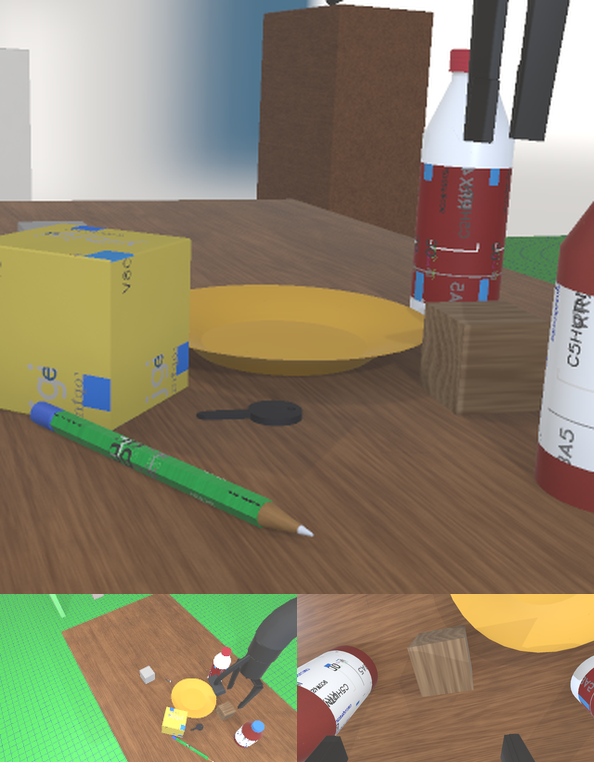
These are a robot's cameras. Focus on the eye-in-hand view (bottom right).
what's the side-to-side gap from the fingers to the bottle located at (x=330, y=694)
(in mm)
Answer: From here, 69 mm left.
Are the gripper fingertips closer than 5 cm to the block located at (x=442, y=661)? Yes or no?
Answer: No.
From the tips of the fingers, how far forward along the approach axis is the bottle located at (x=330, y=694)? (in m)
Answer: Around 0.058 m to go.
